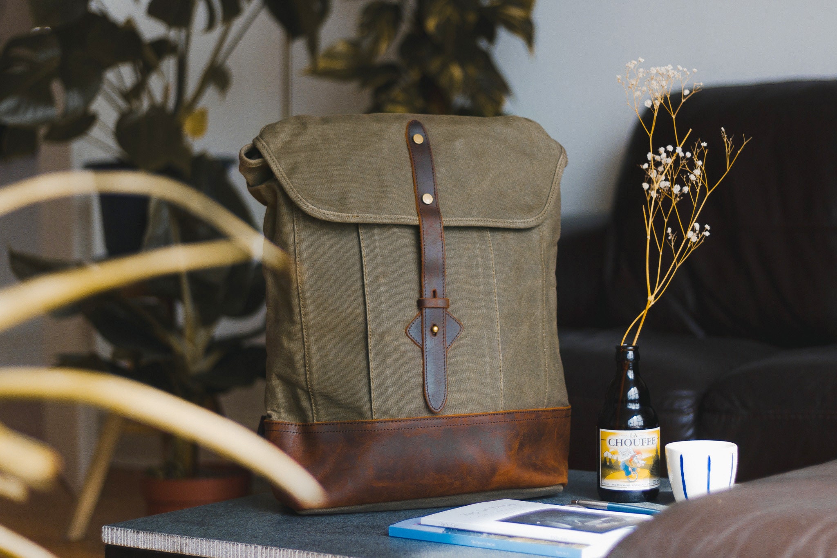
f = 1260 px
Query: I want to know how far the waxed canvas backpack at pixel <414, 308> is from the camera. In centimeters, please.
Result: The waxed canvas backpack at pixel <414, 308> lies at roughly 146.3cm from the camera.
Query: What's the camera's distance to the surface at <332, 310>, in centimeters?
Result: The range from the camera to the surface at <332, 310> is 145.3cm.
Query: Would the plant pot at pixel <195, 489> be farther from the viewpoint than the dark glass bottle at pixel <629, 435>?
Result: Yes
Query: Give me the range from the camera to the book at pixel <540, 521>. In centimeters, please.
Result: The z-distance from the camera to the book at pixel <540, 521> is 127.1cm.
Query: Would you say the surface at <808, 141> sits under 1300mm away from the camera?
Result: No
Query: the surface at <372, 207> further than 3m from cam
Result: No
